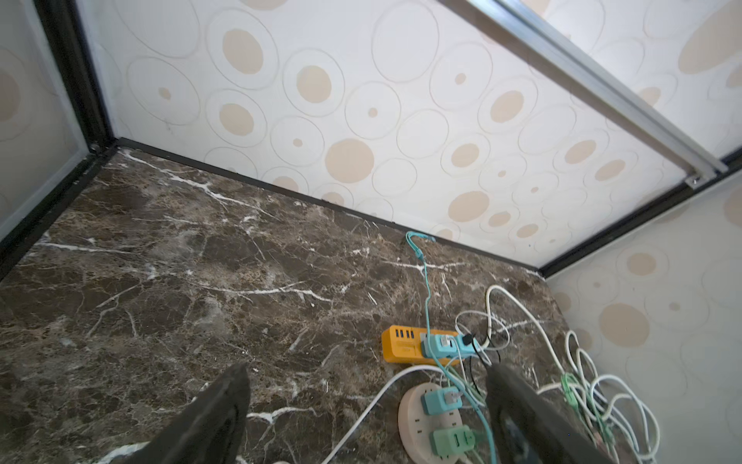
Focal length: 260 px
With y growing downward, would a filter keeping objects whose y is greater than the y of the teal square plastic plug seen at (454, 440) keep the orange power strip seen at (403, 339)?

no

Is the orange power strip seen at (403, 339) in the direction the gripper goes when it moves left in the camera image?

no

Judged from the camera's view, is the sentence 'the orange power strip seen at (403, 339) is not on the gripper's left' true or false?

true

